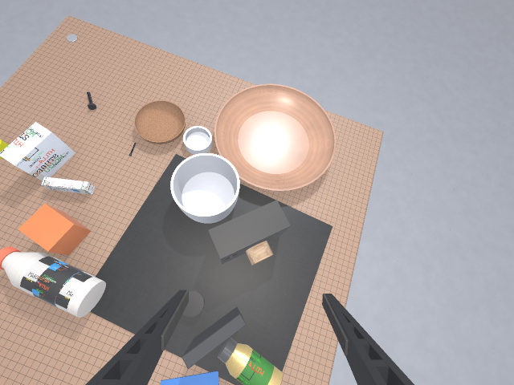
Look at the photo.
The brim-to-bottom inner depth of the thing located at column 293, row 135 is 2.9 cm.
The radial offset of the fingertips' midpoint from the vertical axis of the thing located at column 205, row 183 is 16.6 cm.
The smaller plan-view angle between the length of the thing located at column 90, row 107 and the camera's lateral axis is 67°.
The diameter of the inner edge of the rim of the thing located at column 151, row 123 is 9.0 cm.
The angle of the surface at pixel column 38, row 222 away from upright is 90°.
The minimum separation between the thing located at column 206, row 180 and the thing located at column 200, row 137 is 3.6 cm.
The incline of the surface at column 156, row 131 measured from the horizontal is 0°.
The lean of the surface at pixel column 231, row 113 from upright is 57°.
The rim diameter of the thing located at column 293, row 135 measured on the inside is 22.6 cm.
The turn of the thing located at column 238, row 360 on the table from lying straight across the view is 35°.
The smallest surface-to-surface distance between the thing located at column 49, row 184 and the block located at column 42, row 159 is 1.1 cm.
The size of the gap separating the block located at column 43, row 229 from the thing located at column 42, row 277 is 0.7 cm.
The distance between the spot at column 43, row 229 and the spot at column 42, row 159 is 12.3 cm.
